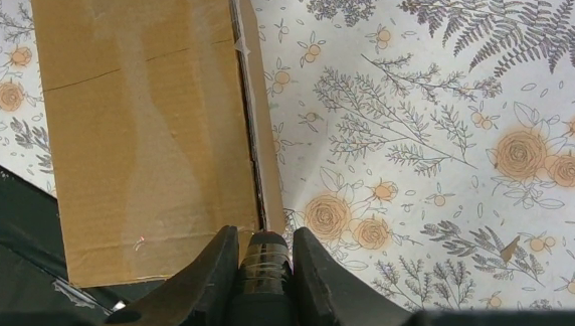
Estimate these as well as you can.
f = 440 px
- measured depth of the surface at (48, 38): 0.23 meters
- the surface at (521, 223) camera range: 0.38 meters
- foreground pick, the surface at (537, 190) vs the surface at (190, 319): The surface at (190, 319)
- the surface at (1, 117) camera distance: 0.40 meters
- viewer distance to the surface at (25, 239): 0.40 meters
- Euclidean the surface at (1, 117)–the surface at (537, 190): 0.49 meters
